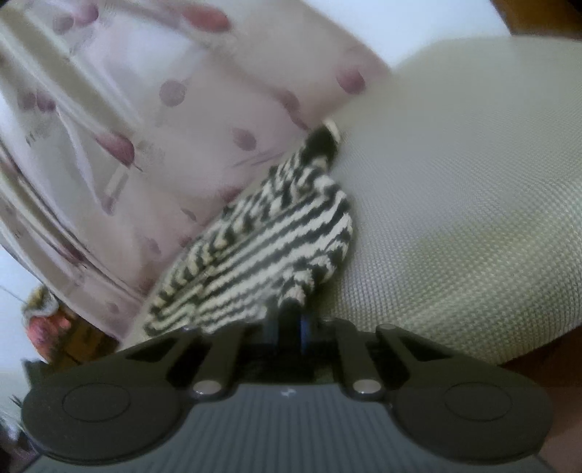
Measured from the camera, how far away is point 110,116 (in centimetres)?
57.3

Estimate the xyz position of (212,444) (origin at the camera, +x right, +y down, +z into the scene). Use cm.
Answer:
(-1.4, 3.9, 3.9)

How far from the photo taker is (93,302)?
1.036 metres

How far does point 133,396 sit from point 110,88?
800mm

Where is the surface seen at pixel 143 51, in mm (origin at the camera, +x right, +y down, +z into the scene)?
(-360, -479, 497)

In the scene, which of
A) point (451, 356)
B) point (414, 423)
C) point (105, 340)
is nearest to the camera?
point (414, 423)

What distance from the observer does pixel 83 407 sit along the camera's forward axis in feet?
0.126

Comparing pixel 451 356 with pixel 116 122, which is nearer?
pixel 451 356

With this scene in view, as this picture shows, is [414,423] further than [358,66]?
No

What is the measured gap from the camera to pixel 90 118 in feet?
1.831

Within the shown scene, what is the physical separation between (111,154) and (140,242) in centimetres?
35.5

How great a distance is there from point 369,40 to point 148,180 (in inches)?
27.06

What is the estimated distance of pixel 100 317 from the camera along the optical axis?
3.404ft

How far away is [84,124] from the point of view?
21.98 inches

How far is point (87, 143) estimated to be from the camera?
620 mm

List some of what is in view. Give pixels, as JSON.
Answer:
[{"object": "table", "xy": [455, 218]}]

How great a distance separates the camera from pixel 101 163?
0.677 meters

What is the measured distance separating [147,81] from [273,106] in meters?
0.346
